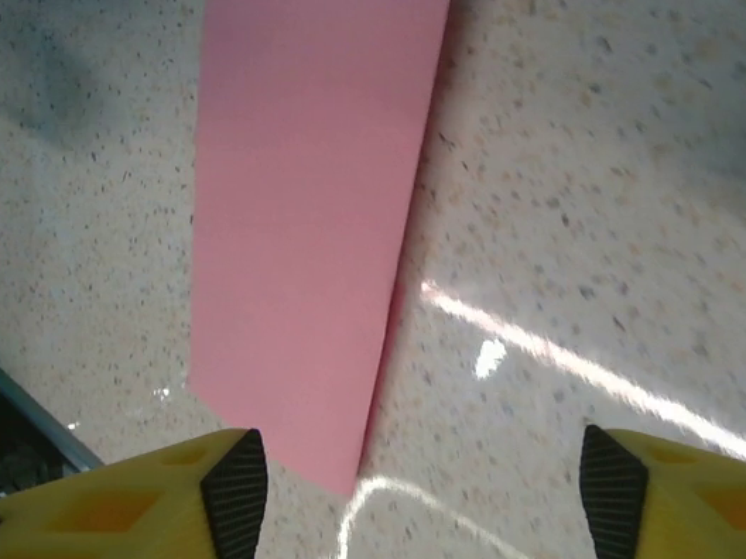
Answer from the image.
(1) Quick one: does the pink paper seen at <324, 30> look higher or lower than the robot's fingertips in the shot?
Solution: Higher
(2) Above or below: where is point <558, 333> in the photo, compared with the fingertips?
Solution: Above
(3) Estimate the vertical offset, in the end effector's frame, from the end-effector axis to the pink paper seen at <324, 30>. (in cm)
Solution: Up 5.7 centimeters
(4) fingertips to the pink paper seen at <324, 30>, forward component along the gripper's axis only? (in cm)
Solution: 12.4 centimeters
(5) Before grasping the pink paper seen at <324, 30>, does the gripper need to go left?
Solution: Yep
